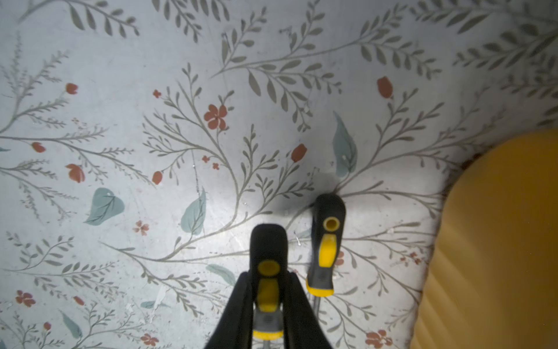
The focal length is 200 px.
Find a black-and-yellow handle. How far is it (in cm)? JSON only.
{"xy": [328, 220], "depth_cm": 10.0}
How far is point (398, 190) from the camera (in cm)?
10.9
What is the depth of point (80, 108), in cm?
11.0
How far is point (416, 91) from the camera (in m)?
0.094
